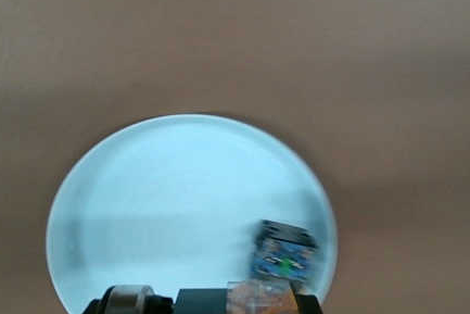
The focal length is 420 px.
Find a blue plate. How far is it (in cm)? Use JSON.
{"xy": [163, 193], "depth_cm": 27.4}
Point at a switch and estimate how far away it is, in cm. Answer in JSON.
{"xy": [284, 252], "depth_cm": 26.2}
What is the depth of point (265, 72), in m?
0.260
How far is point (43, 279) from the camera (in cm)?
28.8
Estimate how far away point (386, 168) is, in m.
0.280
